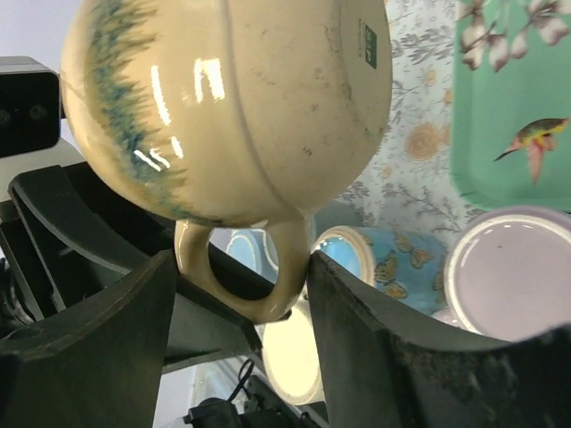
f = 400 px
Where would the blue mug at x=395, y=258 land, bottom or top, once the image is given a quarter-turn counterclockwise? top
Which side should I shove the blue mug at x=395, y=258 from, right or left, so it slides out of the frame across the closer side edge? left
